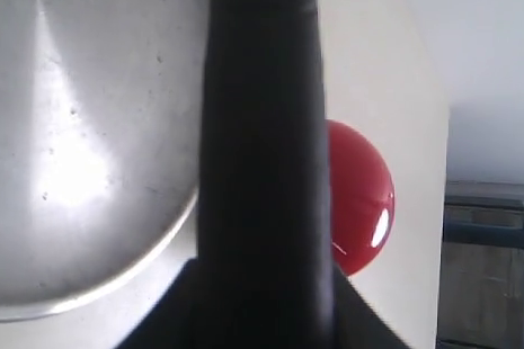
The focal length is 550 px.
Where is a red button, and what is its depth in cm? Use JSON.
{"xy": [362, 184], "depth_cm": 28.2}
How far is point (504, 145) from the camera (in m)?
1.08
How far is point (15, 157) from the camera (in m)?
0.17
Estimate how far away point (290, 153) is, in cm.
7.5
